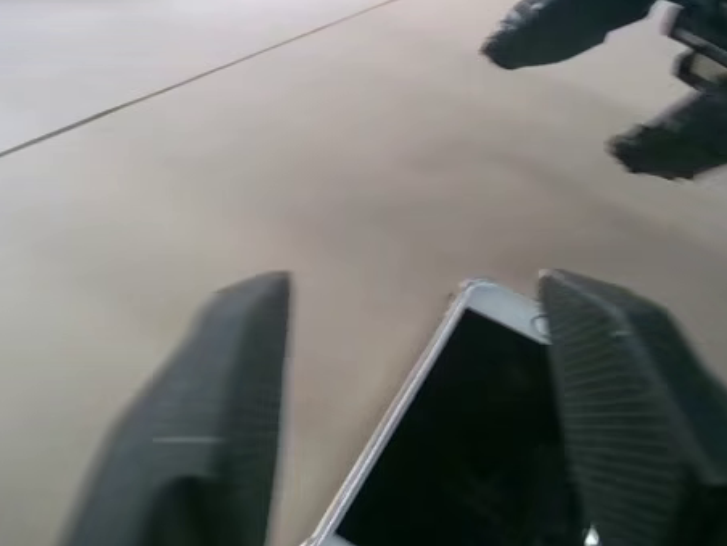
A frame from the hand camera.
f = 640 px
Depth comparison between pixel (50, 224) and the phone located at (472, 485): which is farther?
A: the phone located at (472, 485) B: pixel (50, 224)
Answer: B
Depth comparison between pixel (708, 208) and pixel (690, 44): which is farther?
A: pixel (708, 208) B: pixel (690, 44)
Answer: A
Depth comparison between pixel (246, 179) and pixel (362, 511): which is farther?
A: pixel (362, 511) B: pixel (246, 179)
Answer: B
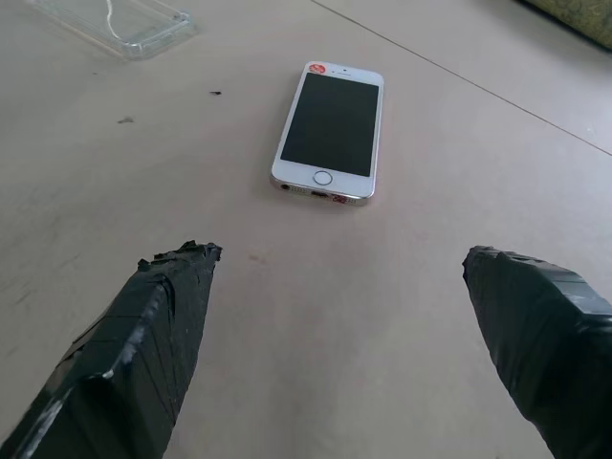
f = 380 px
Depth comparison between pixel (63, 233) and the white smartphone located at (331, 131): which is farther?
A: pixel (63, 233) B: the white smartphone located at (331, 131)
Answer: B
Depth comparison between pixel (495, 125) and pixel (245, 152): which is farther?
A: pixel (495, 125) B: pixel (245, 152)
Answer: A
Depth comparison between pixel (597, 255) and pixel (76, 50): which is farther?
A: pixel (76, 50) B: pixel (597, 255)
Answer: A
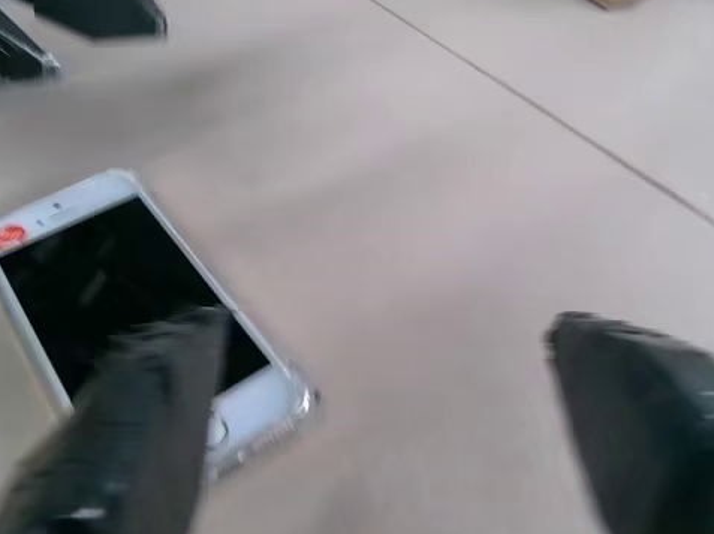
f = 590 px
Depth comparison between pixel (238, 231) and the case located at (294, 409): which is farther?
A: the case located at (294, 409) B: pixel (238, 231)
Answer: B
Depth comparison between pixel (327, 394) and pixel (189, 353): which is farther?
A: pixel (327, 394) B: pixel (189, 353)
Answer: A
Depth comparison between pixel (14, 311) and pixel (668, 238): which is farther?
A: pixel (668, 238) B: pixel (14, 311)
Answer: A
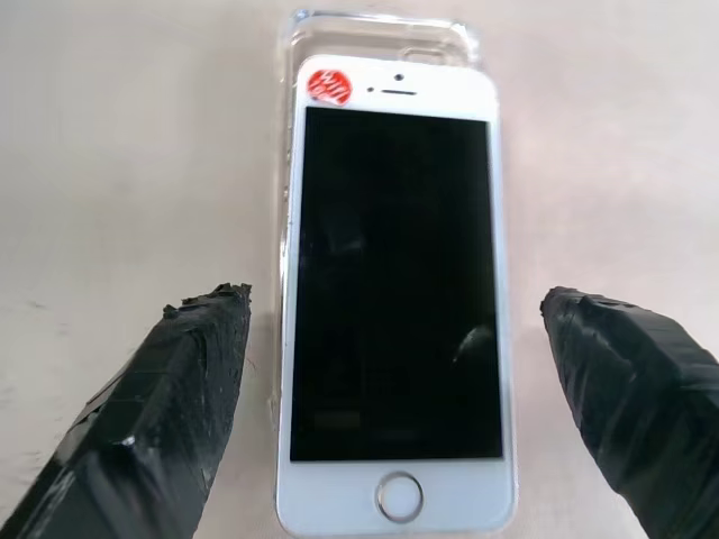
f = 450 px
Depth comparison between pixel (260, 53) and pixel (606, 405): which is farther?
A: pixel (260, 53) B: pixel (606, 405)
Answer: A
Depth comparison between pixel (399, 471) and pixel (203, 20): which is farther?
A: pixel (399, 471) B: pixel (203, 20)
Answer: B
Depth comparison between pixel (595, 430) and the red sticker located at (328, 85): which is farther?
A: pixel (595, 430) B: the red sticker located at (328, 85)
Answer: B
